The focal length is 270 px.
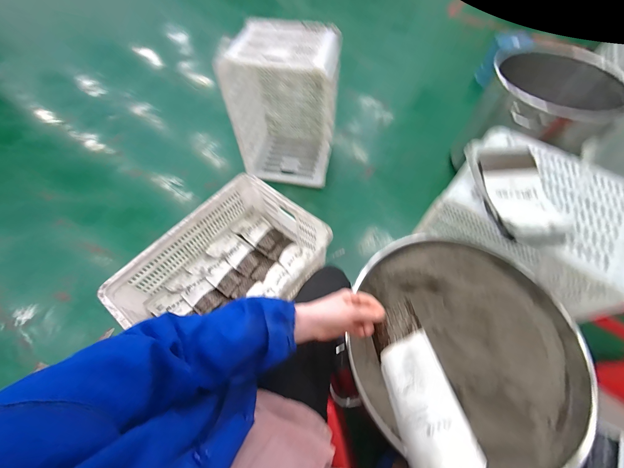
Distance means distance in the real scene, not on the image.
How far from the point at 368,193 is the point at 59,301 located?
154.5 centimetres

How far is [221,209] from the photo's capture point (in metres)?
1.04

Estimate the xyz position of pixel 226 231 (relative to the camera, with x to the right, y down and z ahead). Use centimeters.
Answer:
(-36.2, -1.2, 113.5)

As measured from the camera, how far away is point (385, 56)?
2188mm

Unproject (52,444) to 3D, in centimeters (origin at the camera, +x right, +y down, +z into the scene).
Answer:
(-16.3, 13.2, 16.8)

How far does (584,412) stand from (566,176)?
22.53 inches

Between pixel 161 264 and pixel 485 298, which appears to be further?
pixel 161 264

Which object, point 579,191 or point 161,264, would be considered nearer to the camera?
point 579,191

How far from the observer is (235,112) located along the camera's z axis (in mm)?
1229

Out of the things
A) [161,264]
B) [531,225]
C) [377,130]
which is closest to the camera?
[531,225]

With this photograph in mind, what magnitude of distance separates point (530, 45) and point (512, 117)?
1.19 metres

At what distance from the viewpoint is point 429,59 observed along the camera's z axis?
6.970ft

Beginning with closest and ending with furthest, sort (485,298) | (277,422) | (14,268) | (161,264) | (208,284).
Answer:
(277,422)
(485,298)
(161,264)
(208,284)
(14,268)

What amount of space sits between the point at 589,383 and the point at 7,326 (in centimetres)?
196.3

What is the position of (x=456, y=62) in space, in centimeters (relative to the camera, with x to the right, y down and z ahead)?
(111.0, -132.0, 206.6)

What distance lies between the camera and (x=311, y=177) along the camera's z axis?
150.2 centimetres

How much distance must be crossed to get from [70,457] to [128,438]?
0.06 metres

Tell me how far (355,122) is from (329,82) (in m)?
1.02

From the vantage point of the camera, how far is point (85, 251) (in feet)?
4.08

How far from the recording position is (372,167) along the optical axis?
164.1 cm

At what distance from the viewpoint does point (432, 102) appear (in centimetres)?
203.9

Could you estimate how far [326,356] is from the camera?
571 mm

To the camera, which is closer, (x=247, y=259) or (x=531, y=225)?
(x=531, y=225)
